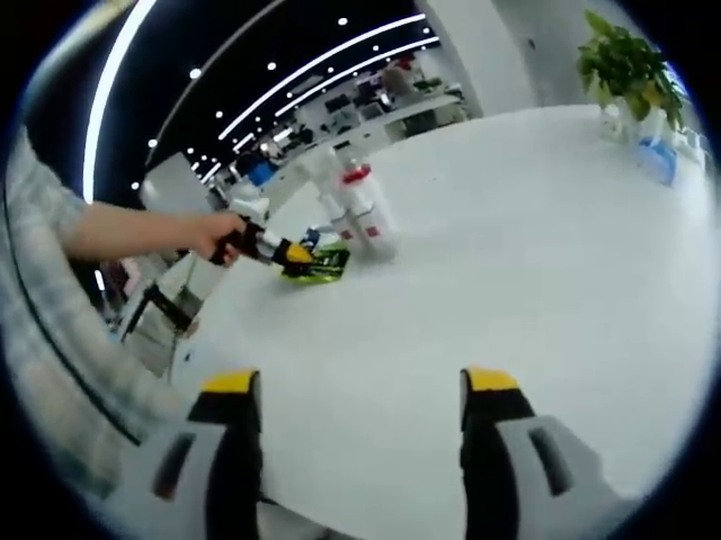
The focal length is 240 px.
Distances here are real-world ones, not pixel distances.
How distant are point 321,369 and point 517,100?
2.797 meters

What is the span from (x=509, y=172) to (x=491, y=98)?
225.8 centimetres

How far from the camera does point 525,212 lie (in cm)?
27.1

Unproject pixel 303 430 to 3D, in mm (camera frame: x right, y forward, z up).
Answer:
(-59, 196, -167)

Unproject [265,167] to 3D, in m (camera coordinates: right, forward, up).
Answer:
(-1.304, 2.828, 1.382)

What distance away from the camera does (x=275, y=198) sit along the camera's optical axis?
2757 mm

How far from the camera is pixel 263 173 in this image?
9.235 feet

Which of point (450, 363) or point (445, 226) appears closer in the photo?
point (450, 363)

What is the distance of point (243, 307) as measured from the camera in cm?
46.1

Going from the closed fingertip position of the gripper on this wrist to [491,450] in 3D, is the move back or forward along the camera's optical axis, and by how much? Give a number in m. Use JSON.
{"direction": "back", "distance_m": 0.081}

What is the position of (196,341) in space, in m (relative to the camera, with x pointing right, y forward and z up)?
(-0.414, 0.469, -0.185)

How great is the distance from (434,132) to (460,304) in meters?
0.891

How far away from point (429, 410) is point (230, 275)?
0.713 meters

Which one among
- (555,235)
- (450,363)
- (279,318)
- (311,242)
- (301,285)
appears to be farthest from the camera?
(311,242)

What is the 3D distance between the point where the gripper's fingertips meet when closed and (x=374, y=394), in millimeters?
95

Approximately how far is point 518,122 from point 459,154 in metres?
0.356

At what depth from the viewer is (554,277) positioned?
0.603ft

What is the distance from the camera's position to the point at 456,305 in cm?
23.0

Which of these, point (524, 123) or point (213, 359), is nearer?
point (213, 359)

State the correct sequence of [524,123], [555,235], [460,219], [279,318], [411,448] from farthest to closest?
[524,123] > [279,318] > [460,219] > [555,235] > [411,448]

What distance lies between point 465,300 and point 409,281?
0.081m

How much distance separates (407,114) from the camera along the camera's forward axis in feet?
6.639

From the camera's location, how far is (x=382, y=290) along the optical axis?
30.2 cm

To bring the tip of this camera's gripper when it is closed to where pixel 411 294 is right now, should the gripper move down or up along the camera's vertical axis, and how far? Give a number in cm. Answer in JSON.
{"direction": "up", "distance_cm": 2.5}

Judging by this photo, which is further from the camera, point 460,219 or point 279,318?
point 279,318

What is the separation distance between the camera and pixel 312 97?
442.6cm

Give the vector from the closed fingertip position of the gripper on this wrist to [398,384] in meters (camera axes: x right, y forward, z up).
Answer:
(0.023, 0.069, -0.052)
